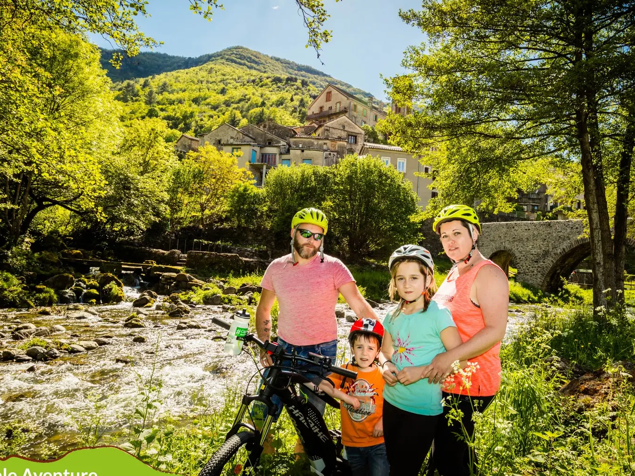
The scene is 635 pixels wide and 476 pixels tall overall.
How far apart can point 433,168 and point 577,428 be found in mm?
9554

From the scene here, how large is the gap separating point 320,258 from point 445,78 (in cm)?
811

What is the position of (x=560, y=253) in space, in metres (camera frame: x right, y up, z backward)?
(14.94, -0.98, -23.81)

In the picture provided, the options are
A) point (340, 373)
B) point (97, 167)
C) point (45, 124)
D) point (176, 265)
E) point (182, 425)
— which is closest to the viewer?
point (340, 373)

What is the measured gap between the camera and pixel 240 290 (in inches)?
753

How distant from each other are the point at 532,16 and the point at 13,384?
12704mm

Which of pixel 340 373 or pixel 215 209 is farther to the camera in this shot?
pixel 215 209

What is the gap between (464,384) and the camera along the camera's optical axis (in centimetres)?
236

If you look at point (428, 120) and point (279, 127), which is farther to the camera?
point (279, 127)

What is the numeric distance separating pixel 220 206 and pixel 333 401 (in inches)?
1318

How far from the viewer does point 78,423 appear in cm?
541

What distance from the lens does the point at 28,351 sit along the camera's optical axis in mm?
8740

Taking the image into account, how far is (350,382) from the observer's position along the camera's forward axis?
2.83m

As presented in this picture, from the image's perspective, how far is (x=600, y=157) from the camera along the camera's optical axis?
9.70 metres

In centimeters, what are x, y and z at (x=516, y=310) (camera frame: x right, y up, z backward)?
(951, -346, -1858)

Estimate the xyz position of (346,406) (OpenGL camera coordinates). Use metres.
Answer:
(0.21, -1.20, -2.78)

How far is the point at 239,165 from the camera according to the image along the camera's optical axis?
169 ft

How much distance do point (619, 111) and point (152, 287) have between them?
19759mm

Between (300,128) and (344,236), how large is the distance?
1588 inches

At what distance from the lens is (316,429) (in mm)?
2799

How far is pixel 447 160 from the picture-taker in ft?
36.3

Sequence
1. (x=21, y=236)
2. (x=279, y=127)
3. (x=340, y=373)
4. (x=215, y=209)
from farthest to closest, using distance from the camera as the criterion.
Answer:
(x=279, y=127) → (x=215, y=209) → (x=21, y=236) → (x=340, y=373)
